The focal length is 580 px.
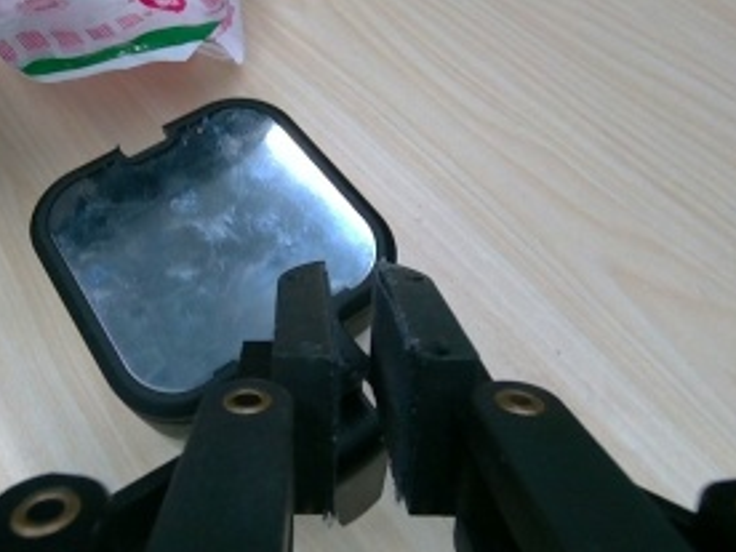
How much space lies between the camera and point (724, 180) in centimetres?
27.5

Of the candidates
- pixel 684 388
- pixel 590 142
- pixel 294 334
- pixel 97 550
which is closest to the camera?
pixel 97 550

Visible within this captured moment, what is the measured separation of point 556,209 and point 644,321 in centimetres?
5.7

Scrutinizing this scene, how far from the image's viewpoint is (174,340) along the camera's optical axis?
127 mm

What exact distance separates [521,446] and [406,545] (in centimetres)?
14.1

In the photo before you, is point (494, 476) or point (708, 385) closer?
point (494, 476)

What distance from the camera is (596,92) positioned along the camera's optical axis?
295 mm

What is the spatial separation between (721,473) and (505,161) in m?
0.144

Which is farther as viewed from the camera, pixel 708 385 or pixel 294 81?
pixel 294 81

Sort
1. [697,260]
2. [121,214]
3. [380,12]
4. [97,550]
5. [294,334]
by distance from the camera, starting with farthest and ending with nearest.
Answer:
[380,12] > [697,260] > [121,214] > [294,334] > [97,550]

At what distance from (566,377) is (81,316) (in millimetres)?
171

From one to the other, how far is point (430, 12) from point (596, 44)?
0.086 metres

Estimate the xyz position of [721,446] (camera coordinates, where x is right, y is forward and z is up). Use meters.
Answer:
(0.122, 0.217, -0.060)

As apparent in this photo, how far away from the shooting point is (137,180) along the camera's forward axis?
5.48 inches

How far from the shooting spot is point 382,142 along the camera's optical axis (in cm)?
26.6

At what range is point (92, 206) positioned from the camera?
5.33 inches

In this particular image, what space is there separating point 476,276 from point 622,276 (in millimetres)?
59

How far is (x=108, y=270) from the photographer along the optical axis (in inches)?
5.15

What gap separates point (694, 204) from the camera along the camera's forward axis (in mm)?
267

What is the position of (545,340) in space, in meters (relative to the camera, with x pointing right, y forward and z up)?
(0.066, 0.229, -0.024)

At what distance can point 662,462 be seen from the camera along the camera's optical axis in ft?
0.694

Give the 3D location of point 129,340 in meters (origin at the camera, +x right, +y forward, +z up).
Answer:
(-0.054, 0.125, -0.014)
